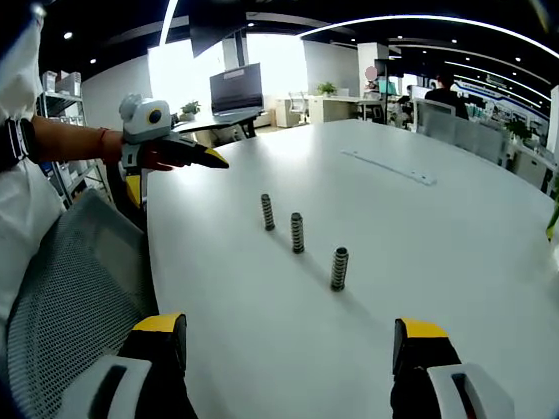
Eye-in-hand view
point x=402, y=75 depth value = 262.9 centimeters.
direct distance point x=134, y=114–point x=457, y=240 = 54.2 centimeters.
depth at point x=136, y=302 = 22.6 centimeters.
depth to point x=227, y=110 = 101.2 centimeters.
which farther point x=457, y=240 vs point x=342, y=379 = Point x=457, y=240.
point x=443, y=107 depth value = 123.2 centimeters.
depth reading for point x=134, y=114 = 24.3 centimeters.
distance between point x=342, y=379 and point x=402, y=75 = 403.4 centimeters.
